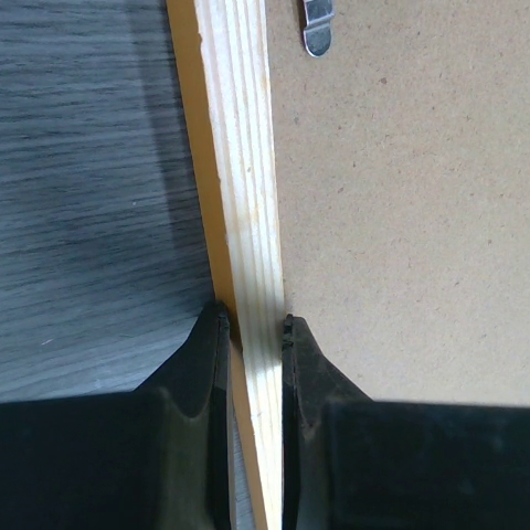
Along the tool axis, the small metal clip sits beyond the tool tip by 35 millimeters.
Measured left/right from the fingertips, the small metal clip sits 13 millimeters right.
